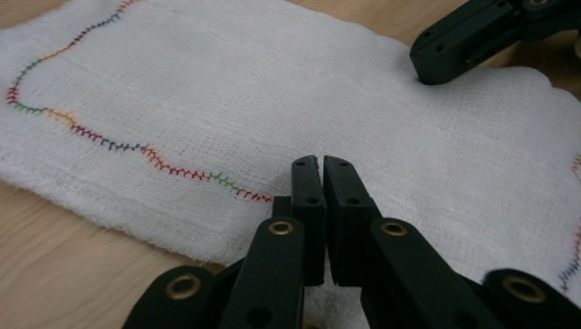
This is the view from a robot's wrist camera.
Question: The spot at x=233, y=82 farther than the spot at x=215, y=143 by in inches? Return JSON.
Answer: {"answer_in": 0.9}

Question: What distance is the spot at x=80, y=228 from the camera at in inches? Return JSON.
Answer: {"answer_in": 4.0}

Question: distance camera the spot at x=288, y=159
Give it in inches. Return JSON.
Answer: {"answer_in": 4.2}

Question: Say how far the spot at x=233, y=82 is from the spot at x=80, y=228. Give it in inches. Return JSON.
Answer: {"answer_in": 3.1}

